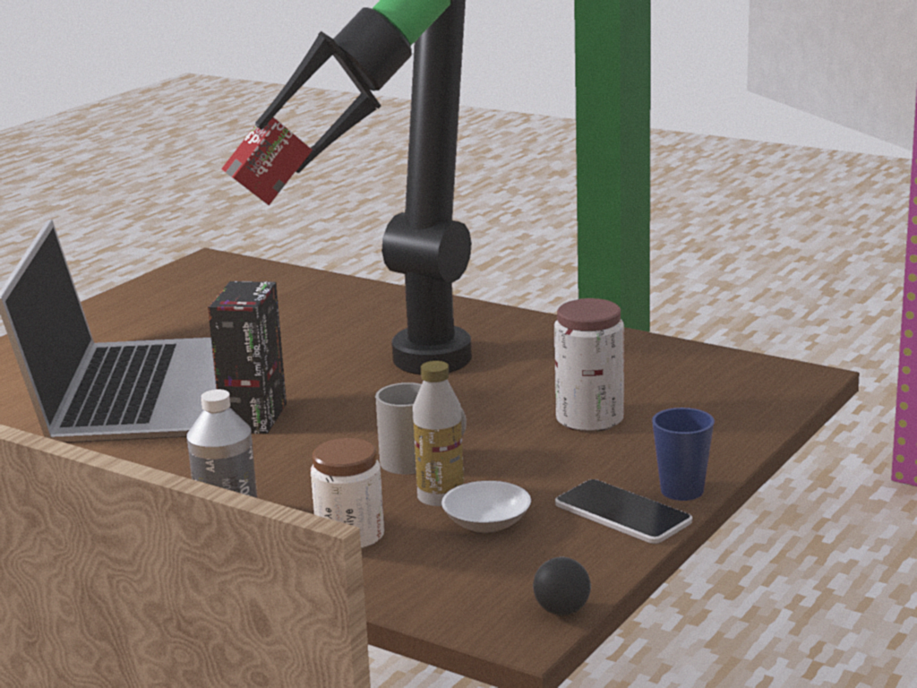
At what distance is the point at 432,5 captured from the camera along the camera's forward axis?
189.2cm

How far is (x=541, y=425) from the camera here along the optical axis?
80.43 inches

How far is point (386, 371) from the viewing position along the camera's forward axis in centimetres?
222.0

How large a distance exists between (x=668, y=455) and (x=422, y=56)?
0.63m

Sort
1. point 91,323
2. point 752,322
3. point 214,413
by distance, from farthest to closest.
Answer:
point 752,322, point 91,323, point 214,413

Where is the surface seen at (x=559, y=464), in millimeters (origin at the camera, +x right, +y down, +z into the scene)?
(118, 141, 1940)

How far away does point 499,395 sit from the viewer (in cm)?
213.1

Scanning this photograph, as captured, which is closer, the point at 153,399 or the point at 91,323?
the point at 153,399

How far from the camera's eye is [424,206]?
2144 mm

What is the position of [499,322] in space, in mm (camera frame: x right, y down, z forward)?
(58, -30, 2369)

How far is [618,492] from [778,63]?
539.7cm

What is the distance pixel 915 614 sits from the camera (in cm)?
322.9

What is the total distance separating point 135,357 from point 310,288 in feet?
1.18

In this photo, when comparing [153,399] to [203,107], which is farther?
[203,107]

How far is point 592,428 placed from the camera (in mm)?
2010

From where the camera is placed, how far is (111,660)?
1403 mm

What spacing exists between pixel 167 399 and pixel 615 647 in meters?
1.33
